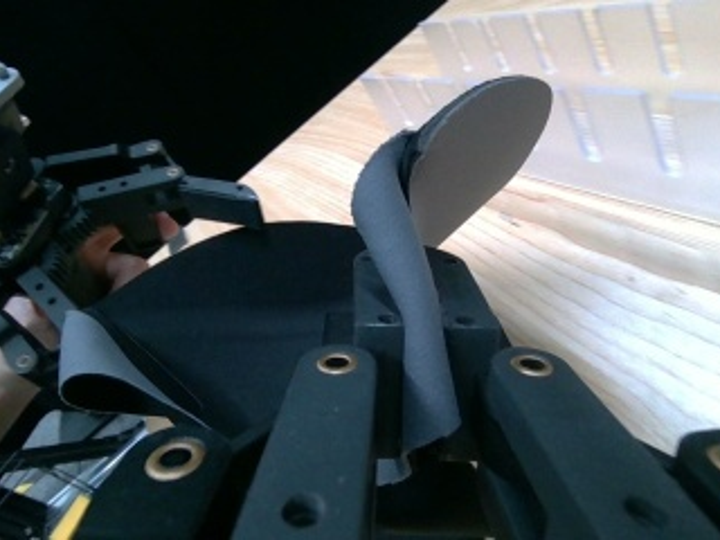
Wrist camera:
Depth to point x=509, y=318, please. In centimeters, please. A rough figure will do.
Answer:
Approx. 23 centimeters.
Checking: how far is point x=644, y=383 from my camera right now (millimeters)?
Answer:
Approx. 183 millimeters.
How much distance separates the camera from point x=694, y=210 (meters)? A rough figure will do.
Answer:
Approx. 0.21 meters.
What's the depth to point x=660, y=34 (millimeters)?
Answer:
Approx. 238 millimeters.
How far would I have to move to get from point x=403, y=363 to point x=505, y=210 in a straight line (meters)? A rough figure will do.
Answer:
Approx. 0.22 meters.
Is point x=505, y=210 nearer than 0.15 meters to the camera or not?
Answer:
No.
